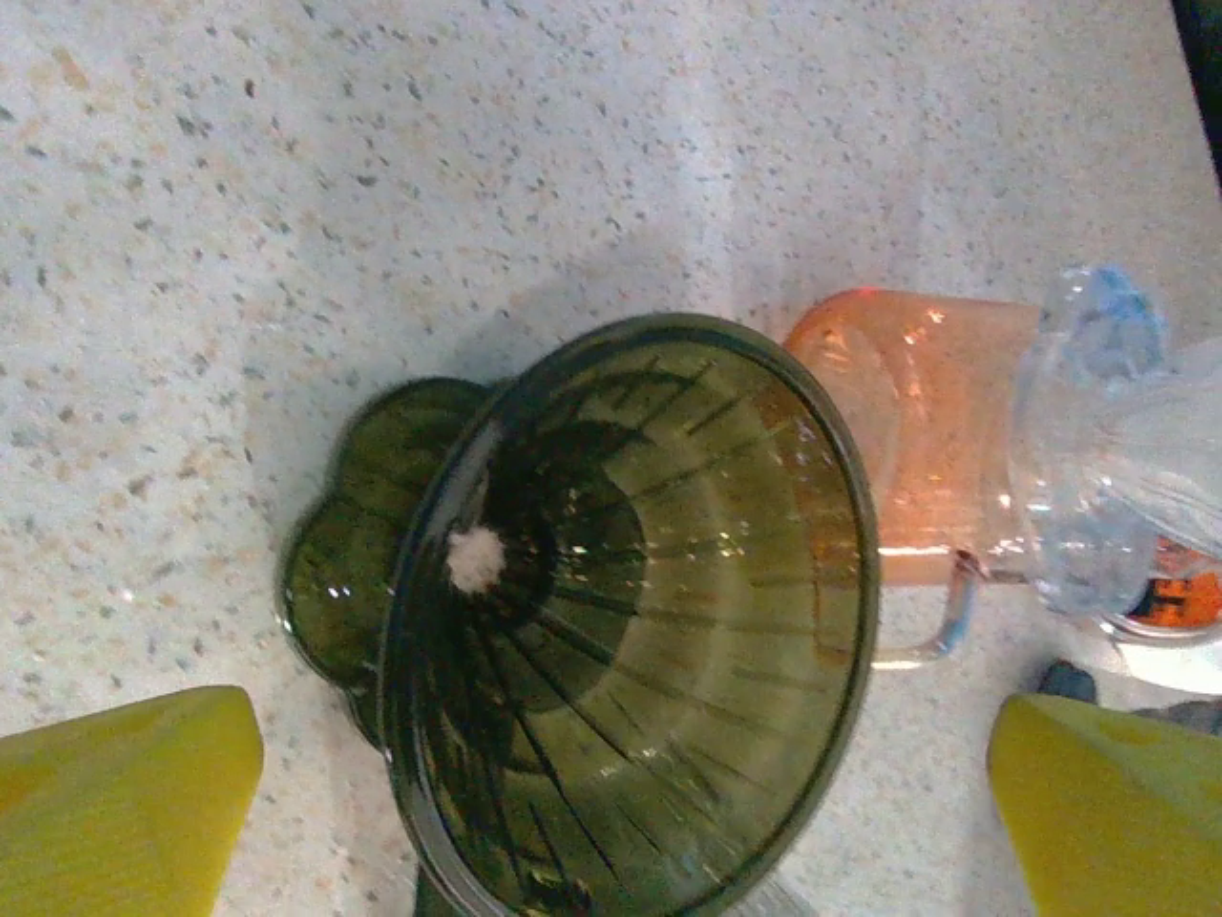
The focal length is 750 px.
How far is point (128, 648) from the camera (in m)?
0.147
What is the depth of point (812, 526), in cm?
15.6
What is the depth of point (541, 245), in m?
0.199
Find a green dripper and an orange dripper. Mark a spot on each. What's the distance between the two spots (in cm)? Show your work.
Green dripper: pixel (631, 612), depth ≈ 17.9 cm
Orange dripper: pixel (913, 449), depth ≈ 20.7 cm
Gap across the image ≈ 8.9 cm
Depth gap = 20.7 − 17.9 = 2.8 cm
Distance = √(gap across the image² + depth gap²) = √(8.9² + 2.8²) = 9.3 cm
